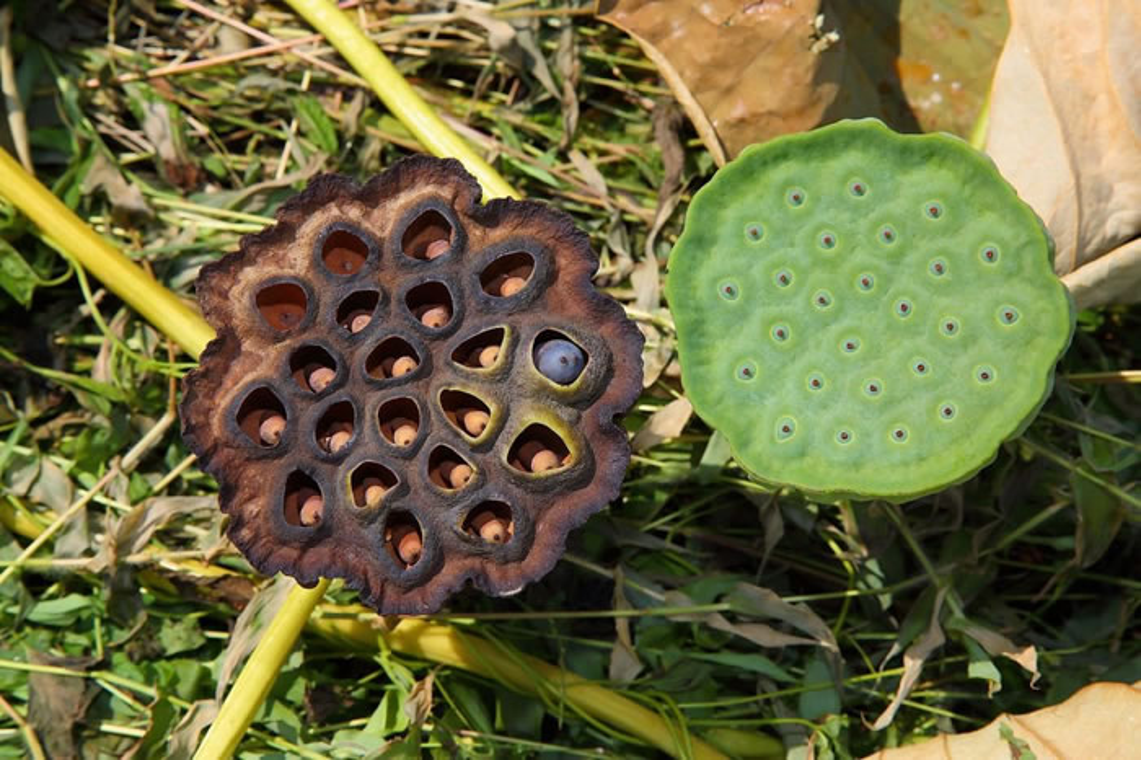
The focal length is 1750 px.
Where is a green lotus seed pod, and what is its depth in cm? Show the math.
Location: (866, 312)
Edges: (670, 260), (1055, 357)
Apparent size = √((1055 - 670)² + (357 - 260)²) = 397 px
True size ≈ 9.7 cm
Distance = focal length × true size / apparent size = 1750 × 9.7 / 397 = 42.8 cm
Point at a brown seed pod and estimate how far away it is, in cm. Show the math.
Location: (409, 388)
Edges: (181, 405), (641, 372)
Apparent size = √((641 - 181)² + (405 - 372)²) = 461 px
True size ≈ 11.2 cm
Distance = focal length × true size / apparent size = 1750 × 11.2 / 461 = 42.5 cm
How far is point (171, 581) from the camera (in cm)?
52.7
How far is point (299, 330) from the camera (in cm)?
42.9
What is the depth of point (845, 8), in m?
0.528
